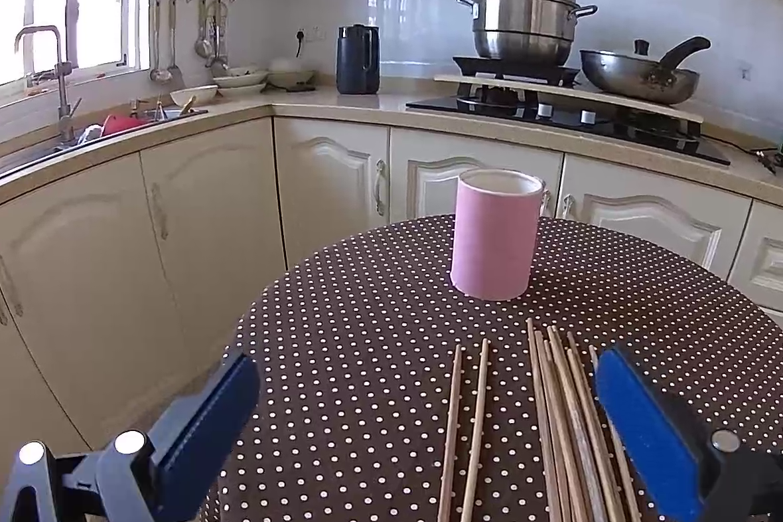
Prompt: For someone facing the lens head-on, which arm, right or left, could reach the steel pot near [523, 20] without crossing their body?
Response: left

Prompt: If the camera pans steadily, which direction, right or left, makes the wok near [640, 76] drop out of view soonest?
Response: left

